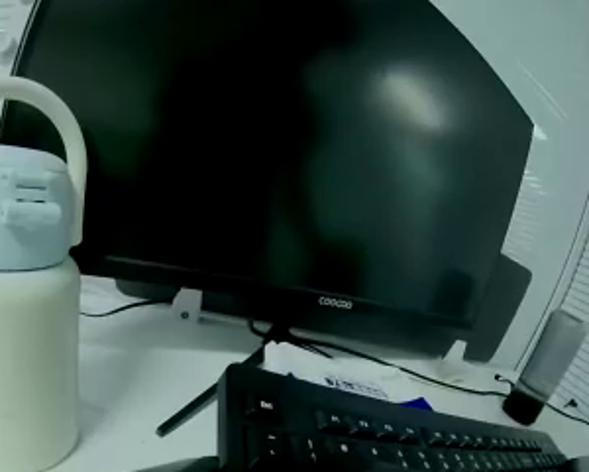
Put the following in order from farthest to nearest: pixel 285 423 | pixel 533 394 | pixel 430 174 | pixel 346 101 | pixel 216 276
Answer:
pixel 533 394
pixel 430 174
pixel 346 101
pixel 216 276
pixel 285 423

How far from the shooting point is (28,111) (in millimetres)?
156

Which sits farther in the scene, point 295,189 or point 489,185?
point 489,185

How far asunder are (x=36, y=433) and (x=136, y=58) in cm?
24.9

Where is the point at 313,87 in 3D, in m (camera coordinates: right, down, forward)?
(0.016, -0.126, 0.250)

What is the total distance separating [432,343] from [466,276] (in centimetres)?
21.2

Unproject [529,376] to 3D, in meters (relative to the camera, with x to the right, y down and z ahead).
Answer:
(0.408, 0.214, 0.397)

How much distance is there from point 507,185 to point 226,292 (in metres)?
0.440

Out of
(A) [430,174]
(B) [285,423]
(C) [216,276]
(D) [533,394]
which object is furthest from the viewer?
(D) [533,394]

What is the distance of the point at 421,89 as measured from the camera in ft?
1.000

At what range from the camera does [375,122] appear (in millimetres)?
285

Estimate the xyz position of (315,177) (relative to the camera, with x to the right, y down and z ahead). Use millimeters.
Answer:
(18, -51, 265)

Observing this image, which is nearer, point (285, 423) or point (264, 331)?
point (285, 423)

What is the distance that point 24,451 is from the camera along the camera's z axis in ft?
0.324

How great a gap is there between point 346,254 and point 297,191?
82 mm

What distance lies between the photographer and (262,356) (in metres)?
0.313

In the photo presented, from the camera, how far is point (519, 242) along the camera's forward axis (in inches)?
24.85

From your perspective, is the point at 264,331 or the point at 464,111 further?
the point at 264,331

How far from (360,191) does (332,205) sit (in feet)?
0.110

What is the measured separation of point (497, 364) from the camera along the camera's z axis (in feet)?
2.216

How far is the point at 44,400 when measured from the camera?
0.111 m

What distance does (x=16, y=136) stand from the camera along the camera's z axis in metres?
0.155

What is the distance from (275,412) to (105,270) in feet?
0.560
